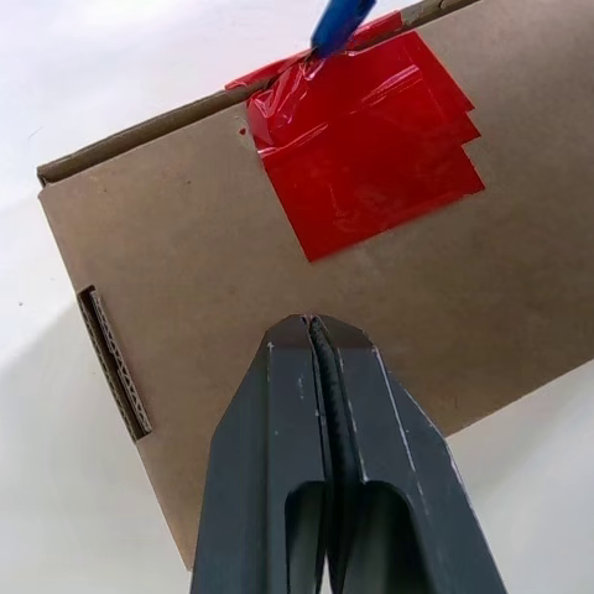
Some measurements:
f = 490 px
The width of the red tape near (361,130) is 0.050 m.
